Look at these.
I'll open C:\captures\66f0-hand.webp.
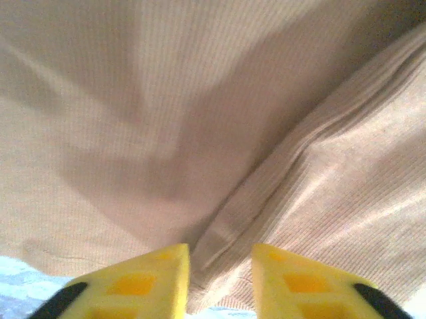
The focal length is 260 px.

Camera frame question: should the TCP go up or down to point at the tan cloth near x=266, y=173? up
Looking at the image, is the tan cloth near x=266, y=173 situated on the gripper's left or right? right
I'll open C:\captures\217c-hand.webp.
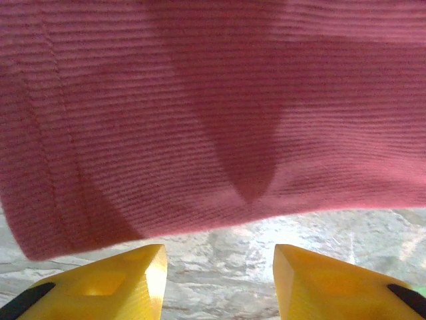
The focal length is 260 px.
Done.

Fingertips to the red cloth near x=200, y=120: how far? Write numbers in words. two inches
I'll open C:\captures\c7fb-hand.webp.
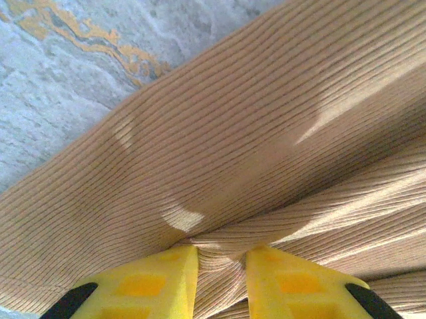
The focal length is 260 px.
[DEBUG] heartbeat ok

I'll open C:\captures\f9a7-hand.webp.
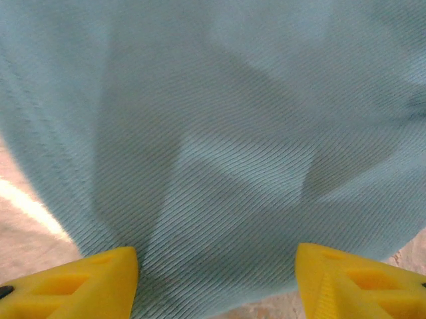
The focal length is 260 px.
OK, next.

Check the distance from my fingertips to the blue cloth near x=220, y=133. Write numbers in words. two inches
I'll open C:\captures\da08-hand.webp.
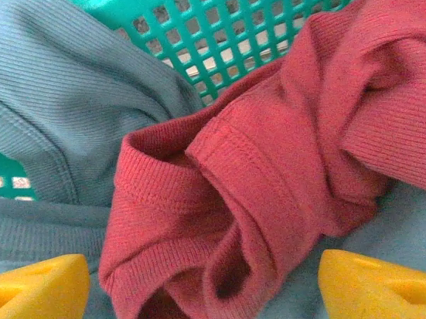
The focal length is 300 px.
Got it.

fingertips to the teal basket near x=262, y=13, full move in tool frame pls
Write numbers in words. right by one inch, up by three inches, forward by four inches
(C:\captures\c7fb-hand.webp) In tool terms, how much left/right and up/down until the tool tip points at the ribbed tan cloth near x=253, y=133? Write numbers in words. right by zero inches, up by two inches
